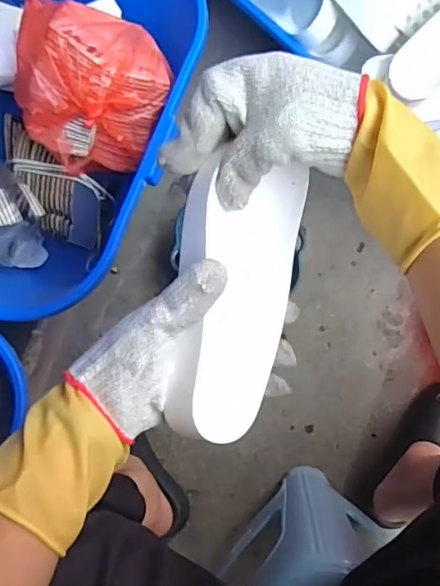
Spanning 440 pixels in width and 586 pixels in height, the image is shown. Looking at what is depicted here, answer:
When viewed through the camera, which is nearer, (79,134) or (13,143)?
(79,134)

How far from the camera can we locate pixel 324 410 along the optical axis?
81.9 centimetres

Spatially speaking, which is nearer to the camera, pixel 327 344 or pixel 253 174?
pixel 253 174

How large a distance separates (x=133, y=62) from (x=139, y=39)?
0.043 meters

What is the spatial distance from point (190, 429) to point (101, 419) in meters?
0.061

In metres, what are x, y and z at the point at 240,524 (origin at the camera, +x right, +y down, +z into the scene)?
(0.033, 0.380, 0.793)

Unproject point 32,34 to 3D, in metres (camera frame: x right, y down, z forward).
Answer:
(-0.210, -0.289, 0.667)

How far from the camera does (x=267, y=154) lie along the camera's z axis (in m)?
0.351

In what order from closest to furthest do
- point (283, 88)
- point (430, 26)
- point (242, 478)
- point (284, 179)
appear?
point (283, 88) → point (284, 179) → point (430, 26) → point (242, 478)

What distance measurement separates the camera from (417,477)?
26.01 inches

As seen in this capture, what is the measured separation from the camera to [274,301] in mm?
412

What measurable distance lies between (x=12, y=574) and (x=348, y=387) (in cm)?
62.5

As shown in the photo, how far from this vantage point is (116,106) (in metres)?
0.681

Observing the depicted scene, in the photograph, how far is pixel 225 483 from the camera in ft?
2.647

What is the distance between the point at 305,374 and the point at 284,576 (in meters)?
0.363

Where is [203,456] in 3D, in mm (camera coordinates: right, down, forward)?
(-27, 273, 827)

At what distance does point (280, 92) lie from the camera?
1.151 feet

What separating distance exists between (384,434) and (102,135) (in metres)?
0.604

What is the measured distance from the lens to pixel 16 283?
75.7cm

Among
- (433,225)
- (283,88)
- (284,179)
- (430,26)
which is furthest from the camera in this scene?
(430,26)

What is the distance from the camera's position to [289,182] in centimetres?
43.3

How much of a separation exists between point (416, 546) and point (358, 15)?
68.3cm

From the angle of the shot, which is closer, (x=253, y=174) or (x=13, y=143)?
(x=253, y=174)
